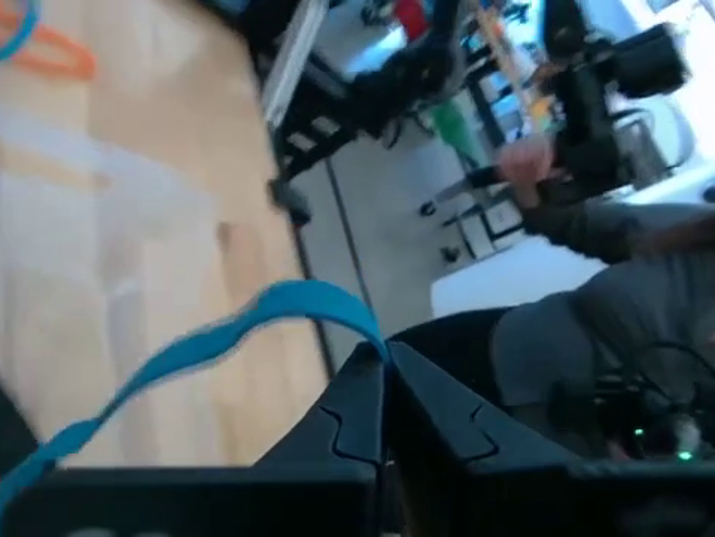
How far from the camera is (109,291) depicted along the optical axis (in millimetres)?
251

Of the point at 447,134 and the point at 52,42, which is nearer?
the point at 52,42

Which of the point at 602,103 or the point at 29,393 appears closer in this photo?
the point at 29,393

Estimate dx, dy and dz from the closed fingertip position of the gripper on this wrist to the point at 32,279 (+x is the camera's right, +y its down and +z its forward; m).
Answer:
(-0.158, -0.015, 0.109)

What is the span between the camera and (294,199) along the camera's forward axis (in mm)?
448

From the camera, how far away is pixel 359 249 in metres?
2.660

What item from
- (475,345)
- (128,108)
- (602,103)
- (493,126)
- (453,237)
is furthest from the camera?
(453,237)

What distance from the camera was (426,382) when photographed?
83mm

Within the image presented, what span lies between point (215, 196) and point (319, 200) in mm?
2177

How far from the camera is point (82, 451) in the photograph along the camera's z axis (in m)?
0.207

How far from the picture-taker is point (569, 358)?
2.246 feet

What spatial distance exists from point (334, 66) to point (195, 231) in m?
0.426

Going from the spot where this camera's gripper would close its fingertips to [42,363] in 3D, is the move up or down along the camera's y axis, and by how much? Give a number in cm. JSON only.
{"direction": "down", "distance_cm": 2.2}

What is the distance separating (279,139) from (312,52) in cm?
18.7

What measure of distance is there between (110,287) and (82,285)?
16 mm

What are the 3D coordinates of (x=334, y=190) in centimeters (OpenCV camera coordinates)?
(-13.2, -43.8, 270.9)

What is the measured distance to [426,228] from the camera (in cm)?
375.0

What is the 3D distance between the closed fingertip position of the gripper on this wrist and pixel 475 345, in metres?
0.725

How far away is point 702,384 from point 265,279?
0.564 metres

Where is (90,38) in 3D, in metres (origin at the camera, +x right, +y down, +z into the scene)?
(-0.182, -0.157, 0.318)

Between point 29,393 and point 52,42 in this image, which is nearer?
point 29,393

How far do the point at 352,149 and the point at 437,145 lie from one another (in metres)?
1.197

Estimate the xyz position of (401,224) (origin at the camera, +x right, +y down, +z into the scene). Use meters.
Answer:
(0.299, -0.303, 3.359)

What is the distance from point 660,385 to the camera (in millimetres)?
624

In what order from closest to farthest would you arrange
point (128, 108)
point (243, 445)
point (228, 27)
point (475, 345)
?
point (243, 445) < point (128, 108) < point (228, 27) < point (475, 345)

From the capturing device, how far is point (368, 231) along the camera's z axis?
2.850 m

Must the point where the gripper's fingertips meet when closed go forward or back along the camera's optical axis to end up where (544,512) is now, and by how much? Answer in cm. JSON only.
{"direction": "back", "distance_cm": 7.0}
